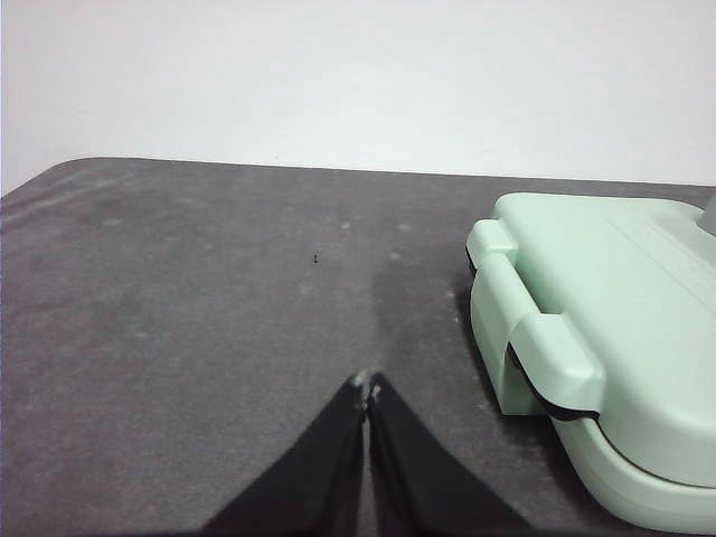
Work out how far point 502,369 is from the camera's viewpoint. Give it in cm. 28.9 cm.
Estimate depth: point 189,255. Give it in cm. 46.3 cm.
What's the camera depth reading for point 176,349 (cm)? 34.4 cm.
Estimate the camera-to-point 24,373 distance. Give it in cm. 31.5 cm.
